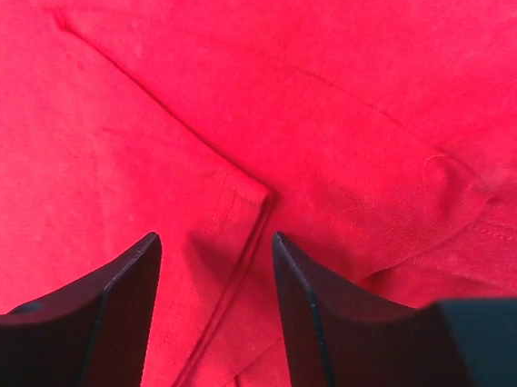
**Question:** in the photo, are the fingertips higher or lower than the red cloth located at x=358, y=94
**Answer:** lower

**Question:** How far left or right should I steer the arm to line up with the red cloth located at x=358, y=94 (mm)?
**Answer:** right 55 mm

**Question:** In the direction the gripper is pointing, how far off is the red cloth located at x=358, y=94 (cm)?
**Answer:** 3.3 cm

